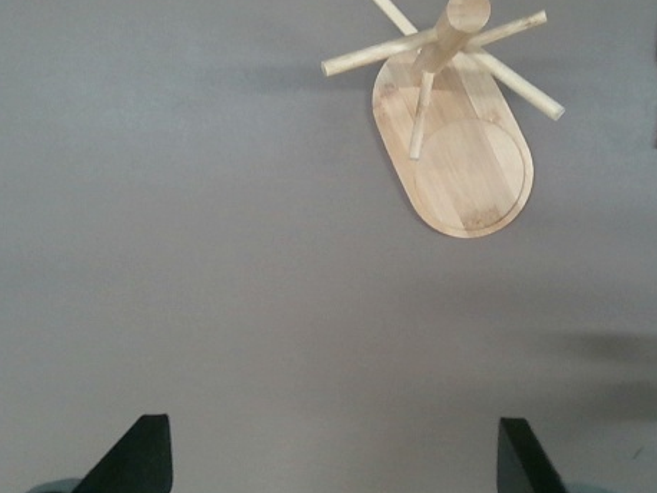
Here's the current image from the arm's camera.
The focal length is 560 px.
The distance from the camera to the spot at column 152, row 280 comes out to 25 inches.
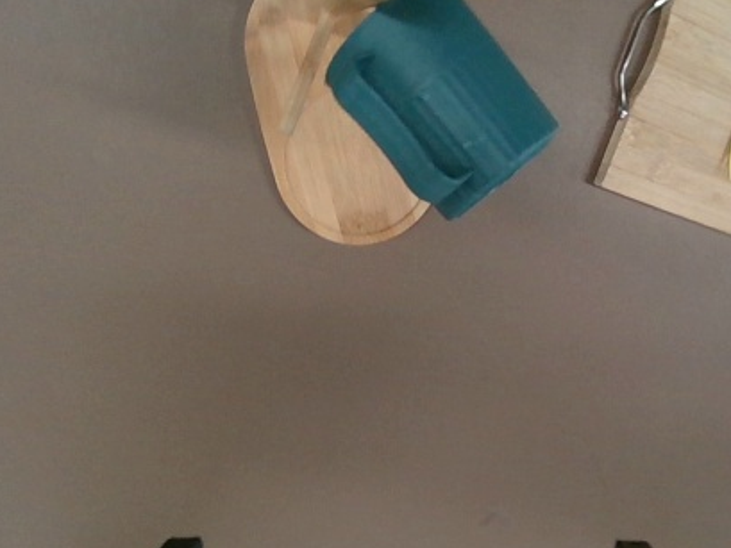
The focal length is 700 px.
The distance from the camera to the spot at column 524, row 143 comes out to 13 inches.
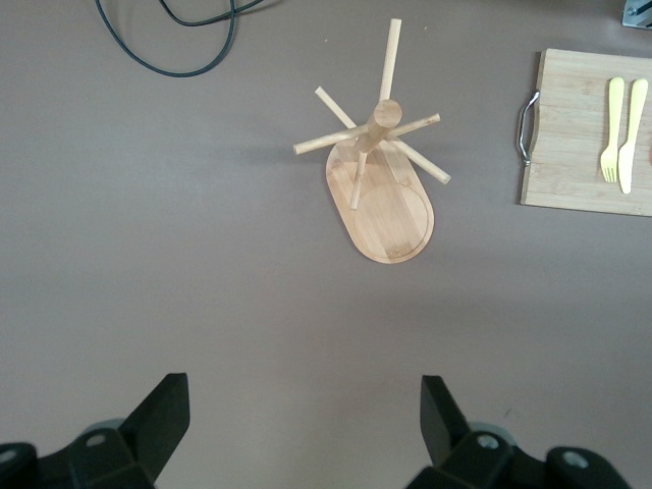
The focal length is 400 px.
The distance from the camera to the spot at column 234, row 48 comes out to 24 inches.
